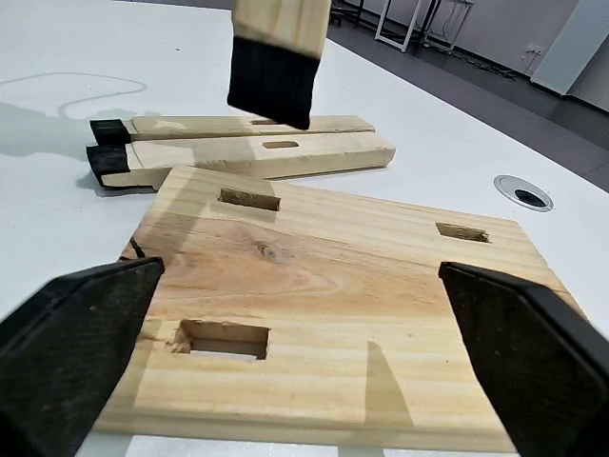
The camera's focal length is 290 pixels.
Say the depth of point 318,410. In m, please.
That's 0.099 meters.
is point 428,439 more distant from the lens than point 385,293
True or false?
false
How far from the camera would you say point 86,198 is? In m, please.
It's 0.175 meters away.
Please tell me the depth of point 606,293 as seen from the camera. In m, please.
0.208 meters or so.
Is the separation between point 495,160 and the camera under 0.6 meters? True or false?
true
